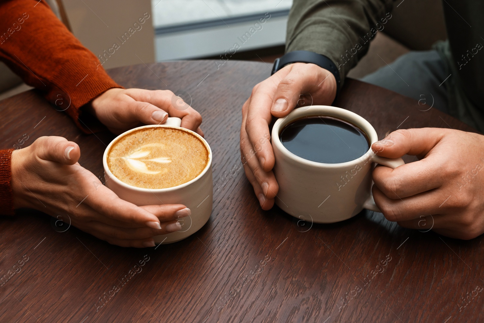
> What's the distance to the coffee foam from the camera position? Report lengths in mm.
457
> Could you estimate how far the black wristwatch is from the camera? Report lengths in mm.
595
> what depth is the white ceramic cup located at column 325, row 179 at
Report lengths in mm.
438
